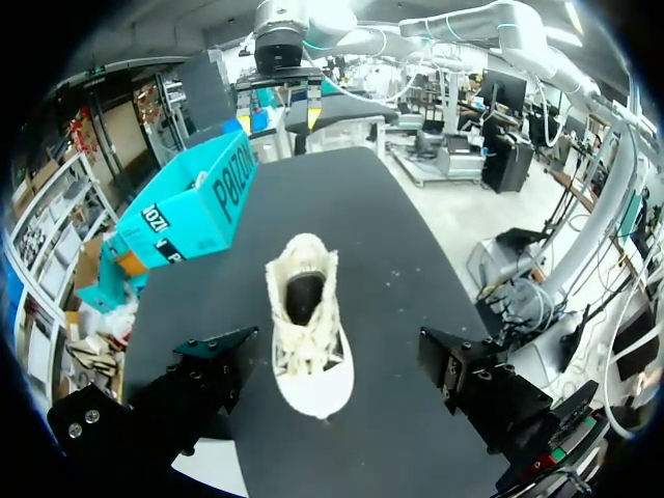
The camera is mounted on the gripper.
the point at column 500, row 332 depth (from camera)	78.5 centimeters
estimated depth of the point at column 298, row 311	24.9 centimeters
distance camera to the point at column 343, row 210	47.1 centimeters
